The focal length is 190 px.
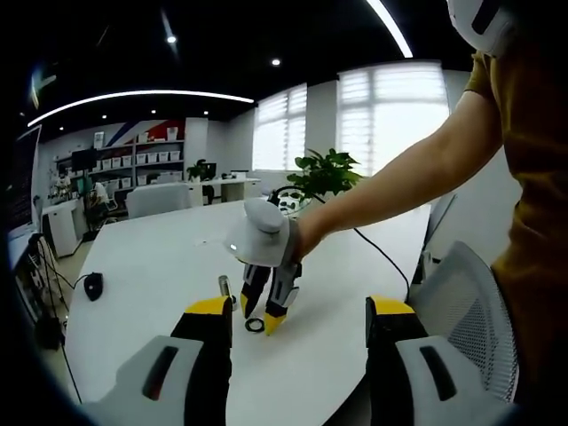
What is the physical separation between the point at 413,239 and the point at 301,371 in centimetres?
72.6

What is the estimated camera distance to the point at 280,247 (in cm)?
21.6

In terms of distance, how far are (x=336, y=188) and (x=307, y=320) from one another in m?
0.817

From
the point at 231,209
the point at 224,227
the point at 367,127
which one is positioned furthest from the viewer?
the point at 367,127

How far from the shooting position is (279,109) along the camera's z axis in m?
3.438

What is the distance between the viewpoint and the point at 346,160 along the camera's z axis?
0.949 meters

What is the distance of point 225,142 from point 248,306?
5711 millimetres

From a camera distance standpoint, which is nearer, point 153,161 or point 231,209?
point 231,209

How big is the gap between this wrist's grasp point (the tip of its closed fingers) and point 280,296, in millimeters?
138

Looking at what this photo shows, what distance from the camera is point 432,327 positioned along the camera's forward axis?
0.750ft

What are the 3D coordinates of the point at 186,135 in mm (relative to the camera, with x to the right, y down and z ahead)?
(-2850, -2243, 4121)

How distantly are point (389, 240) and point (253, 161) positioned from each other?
4.079 metres

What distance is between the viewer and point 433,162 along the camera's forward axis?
192mm

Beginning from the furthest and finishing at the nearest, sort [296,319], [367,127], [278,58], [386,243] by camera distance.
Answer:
[278,58] > [367,127] > [386,243] > [296,319]

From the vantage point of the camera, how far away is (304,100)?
2.944 meters

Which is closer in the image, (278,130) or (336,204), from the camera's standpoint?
(336,204)

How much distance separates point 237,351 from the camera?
0.714 feet

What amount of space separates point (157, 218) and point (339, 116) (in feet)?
8.776

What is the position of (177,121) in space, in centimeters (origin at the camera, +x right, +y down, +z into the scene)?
(-307.1, -261.0, 384.6)

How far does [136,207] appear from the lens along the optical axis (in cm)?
94.0

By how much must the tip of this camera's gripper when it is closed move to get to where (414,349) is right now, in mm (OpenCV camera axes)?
(45, -6, -66)

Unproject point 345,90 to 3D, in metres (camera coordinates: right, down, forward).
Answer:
(0.809, -1.948, 2.305)

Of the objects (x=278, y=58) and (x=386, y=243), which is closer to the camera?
(x=386, y=243)

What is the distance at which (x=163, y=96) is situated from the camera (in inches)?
119.82

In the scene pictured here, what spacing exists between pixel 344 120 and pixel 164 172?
13.853 ft

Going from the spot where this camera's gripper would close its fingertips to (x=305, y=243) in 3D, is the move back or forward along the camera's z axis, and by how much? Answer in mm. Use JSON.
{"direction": "forward", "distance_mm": 134}

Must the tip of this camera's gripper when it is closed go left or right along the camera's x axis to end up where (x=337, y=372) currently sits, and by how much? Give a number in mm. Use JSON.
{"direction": "right", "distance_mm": 58}
